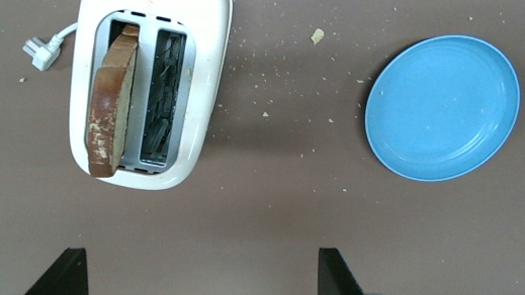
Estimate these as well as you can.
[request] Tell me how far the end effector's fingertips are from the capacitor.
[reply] Can't see any capacitor.
